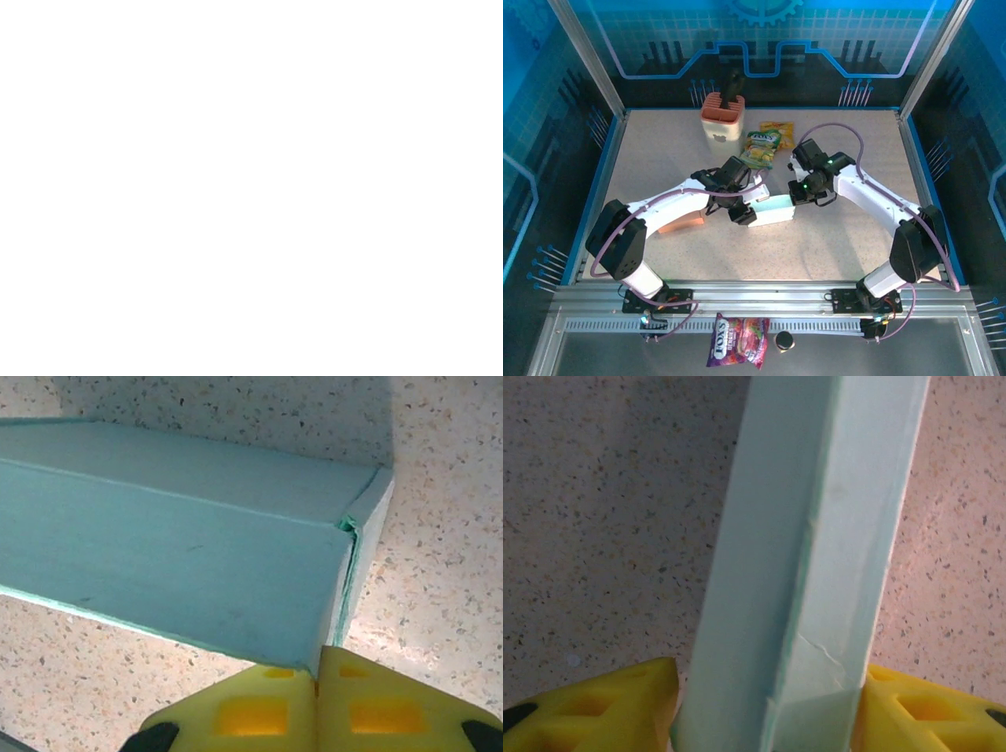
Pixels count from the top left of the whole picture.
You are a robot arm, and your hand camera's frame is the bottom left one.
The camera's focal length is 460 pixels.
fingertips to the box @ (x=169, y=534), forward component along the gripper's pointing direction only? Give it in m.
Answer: 0.022 meters
